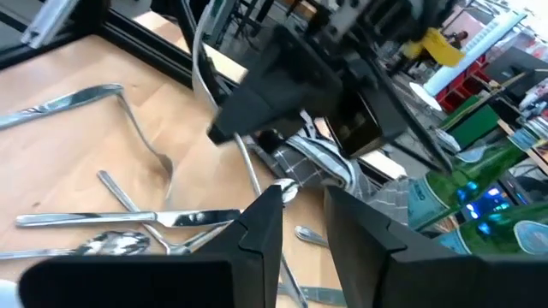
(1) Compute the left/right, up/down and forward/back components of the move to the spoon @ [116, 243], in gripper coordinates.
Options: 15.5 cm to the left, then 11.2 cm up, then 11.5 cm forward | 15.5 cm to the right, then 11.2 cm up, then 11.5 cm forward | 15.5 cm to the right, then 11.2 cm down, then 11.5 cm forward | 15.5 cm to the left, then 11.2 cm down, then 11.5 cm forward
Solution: 15.5 cm to the left, then 11.2 cm down, then 11.5 cm forward
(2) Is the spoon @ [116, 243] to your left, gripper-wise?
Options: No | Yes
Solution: Yes
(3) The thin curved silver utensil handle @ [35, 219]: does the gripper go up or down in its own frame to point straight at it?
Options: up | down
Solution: down
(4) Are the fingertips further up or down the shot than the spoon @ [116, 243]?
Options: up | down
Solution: up
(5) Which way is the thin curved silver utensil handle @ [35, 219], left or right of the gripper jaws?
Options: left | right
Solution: left
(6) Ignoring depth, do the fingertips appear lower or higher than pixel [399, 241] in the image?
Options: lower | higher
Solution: higher
